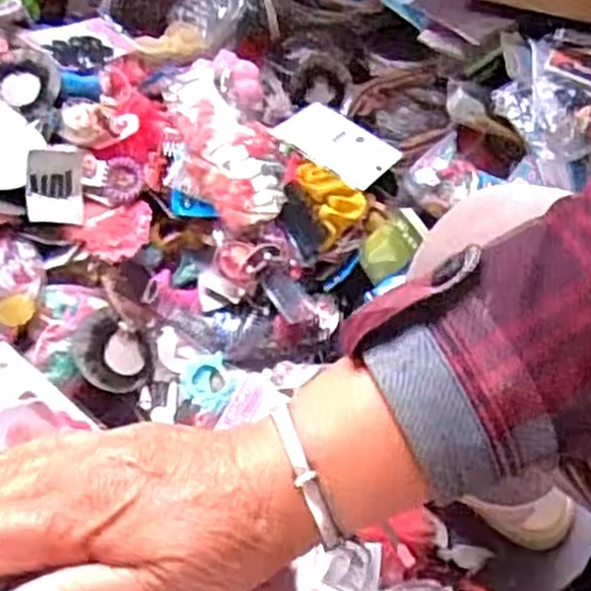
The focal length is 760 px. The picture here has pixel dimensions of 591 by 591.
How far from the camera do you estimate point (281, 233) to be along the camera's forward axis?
0.90 meters

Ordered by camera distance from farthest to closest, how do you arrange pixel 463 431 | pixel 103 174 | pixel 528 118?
pixel 103 174 > pixel 528 118 > pixel 463 431

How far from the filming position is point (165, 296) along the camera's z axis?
905mm

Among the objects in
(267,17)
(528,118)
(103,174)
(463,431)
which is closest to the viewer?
(463,431)

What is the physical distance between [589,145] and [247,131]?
405mm

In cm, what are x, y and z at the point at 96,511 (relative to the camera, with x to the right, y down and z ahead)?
(-6.6, 7.1, 27.8)

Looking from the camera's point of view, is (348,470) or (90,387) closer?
(348,470)

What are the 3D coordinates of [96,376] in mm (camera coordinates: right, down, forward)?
(-209, 82, 854)

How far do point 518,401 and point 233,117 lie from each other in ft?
2.27

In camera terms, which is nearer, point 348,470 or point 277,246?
point 348,470

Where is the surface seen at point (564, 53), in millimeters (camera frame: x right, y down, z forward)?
(332, -298, 884)

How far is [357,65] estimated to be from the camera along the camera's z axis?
1.05 meters

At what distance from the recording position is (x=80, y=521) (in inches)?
10.90

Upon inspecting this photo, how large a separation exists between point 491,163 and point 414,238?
20.2 centimetres

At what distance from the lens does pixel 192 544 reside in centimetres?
27.4

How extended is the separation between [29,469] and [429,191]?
28.03 inches

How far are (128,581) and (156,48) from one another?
91.4cm

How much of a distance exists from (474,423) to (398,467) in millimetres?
34

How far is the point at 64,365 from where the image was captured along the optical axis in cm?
84.1

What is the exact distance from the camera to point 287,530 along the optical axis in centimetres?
29.5

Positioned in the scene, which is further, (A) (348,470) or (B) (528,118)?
(B) (528,118)

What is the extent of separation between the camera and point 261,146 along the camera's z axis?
92.6 cm

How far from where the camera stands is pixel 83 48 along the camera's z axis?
3.299 ft
